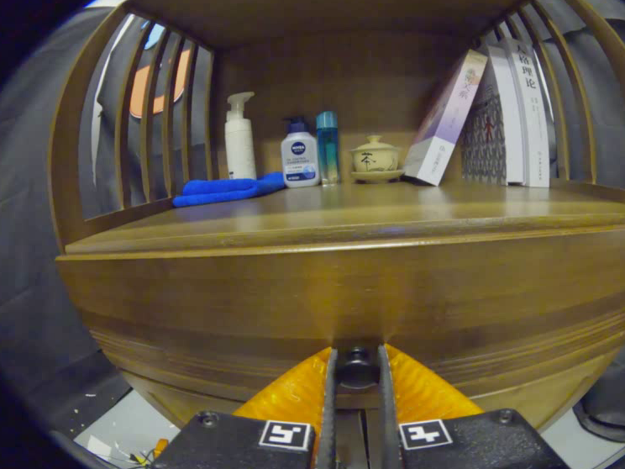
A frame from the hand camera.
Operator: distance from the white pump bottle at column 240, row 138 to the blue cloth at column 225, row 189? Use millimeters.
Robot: It comes to 114mm.
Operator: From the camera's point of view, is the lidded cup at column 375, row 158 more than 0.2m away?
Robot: Yes.
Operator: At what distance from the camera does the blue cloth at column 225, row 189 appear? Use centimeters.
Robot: About 35.7cm.
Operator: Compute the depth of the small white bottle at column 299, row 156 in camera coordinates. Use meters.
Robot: The depth is 0.430m.
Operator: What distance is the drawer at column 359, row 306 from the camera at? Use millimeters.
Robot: Estimated at 126mm.
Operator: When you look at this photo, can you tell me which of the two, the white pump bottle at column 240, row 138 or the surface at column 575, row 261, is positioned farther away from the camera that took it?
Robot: The white pump bottle at column 240, row 138.
